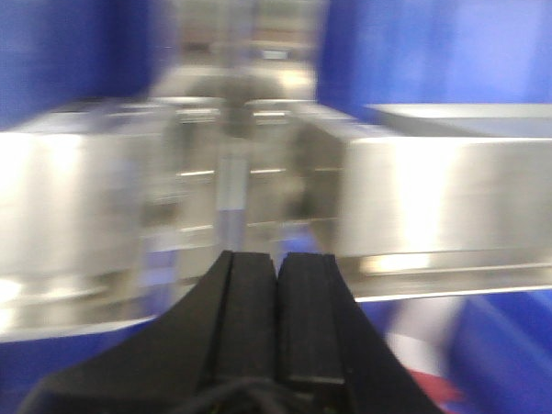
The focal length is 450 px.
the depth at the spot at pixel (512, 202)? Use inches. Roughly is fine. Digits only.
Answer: 10
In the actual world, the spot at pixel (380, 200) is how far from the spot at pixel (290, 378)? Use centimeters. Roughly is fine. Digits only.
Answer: 18
